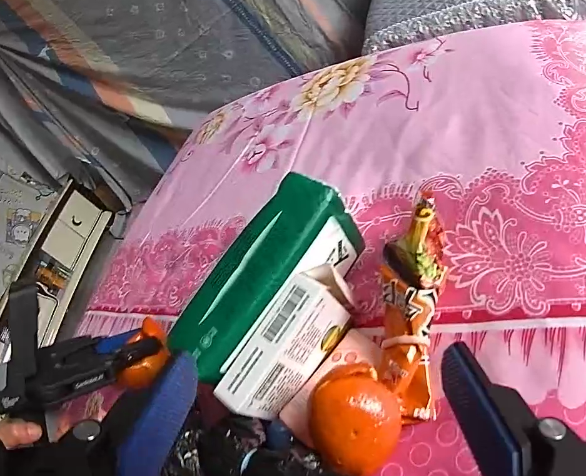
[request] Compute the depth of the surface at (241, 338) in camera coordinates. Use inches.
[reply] About 9.4 inches.
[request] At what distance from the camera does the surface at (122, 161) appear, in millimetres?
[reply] About 2069 millimetres.
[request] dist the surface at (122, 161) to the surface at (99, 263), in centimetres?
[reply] About 71.2 centimetres.
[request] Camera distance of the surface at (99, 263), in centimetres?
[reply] About 230.8 centimetres.
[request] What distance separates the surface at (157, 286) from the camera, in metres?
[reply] About 0.481 metres.
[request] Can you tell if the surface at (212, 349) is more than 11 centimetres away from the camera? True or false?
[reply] True.
